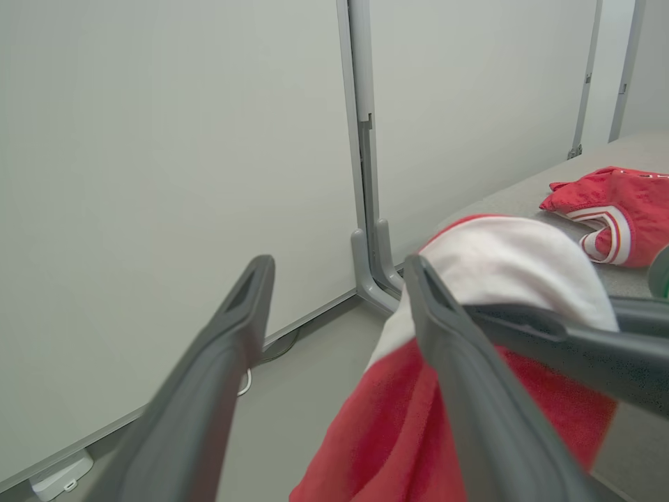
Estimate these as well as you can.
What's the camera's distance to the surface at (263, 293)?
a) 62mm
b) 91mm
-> b
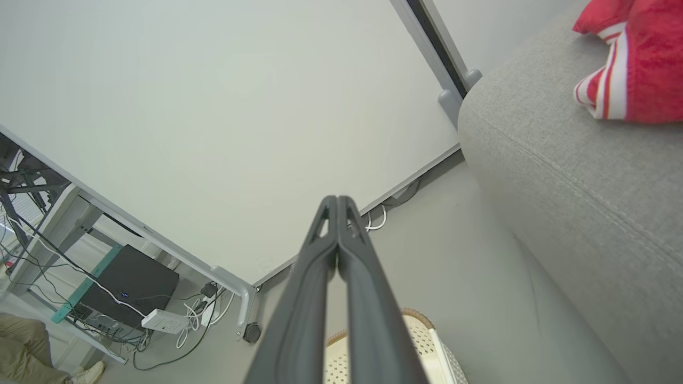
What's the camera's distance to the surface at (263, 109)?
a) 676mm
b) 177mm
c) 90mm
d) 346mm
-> a
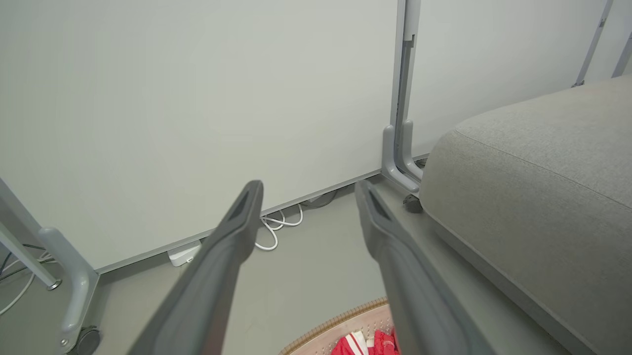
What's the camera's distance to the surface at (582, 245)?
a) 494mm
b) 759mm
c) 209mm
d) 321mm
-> d
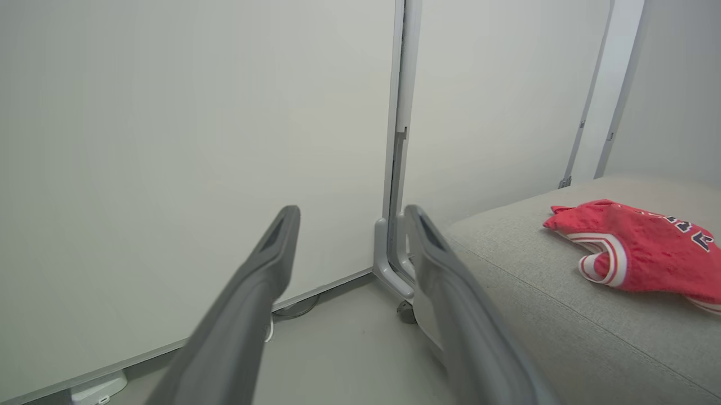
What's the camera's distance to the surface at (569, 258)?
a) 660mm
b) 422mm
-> b
